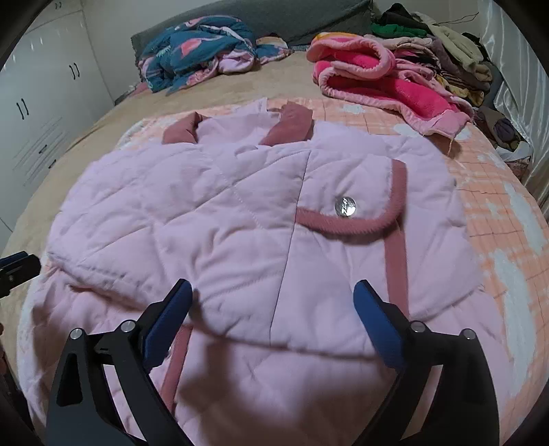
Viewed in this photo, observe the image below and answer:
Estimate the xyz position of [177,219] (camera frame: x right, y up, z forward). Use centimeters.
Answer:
(-6.8, 0.5, 13.8)

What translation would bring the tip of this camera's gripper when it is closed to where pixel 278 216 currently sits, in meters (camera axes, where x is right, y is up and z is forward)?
(0.002, 0.043, 0.005)

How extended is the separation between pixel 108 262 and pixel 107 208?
0.058 m

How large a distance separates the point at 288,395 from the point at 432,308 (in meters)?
0.107

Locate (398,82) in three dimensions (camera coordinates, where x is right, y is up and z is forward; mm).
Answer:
(295, 341, 344)

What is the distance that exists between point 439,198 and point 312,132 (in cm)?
17.7

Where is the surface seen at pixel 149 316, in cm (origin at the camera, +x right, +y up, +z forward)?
(-5.4, -3.9, 7.3)

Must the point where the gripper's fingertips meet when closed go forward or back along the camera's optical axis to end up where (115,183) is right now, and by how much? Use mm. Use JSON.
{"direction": "forward", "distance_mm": 38}

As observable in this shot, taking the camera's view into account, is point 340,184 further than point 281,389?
Yes

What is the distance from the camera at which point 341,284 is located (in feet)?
0.378

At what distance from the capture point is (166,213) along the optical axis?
5.50 inches

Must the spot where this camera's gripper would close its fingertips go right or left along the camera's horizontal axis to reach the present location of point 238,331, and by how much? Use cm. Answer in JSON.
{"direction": "left", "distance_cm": 2.1}

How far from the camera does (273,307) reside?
4.30 inches

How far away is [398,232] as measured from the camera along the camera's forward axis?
0.121m

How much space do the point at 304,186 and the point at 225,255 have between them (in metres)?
0.071

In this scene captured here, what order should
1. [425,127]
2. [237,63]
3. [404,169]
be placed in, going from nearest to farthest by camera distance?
[404,169]
[425,127]
[237,63]

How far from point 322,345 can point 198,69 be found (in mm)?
1090

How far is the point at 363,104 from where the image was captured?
38.7cm

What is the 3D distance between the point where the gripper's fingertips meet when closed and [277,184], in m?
0.067

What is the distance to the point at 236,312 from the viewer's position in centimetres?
11.0

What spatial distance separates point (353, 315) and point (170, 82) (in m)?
1.367

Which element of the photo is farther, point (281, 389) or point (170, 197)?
point (170, 197)

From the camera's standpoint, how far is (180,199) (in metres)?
0.143

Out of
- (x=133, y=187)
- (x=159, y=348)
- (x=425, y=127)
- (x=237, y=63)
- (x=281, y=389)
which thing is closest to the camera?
(x=159, y=348)

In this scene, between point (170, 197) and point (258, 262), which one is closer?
point (258, 262)

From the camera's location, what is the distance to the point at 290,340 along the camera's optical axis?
102mm

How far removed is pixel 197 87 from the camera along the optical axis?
67.5 centimetres
